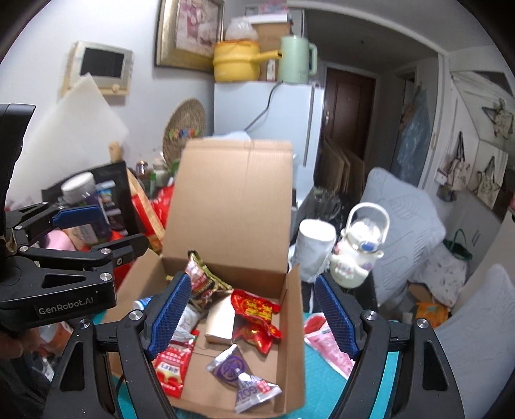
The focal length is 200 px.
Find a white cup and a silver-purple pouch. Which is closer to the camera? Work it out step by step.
White cup: at (314, 253), depth ≈ 38.2 cm
Silver-purple pouch: at (239, 375), depth ≈ 20.5 cm
Compare the depths: 20.5 < 38.2
Closer to the camera: silver-purple pouch
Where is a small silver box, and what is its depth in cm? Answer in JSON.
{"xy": [220, 319], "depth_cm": 29.6}
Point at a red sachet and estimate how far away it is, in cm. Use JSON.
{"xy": [172, 364], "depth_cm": 24.1}
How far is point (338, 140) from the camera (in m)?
3.260
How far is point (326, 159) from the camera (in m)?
1.164
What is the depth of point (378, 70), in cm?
205.6
